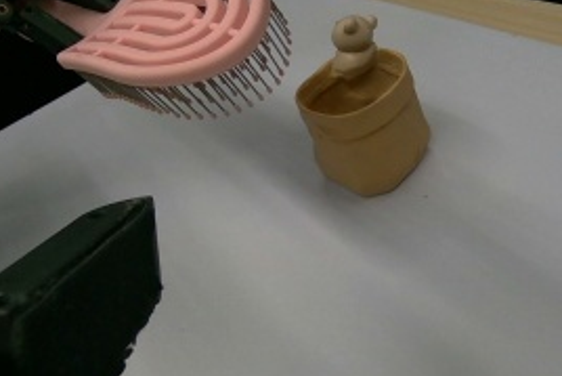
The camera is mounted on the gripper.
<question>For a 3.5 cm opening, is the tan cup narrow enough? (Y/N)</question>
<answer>N.</answer>
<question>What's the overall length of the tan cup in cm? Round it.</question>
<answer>12</answer>
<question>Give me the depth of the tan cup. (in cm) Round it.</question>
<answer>27</answer>
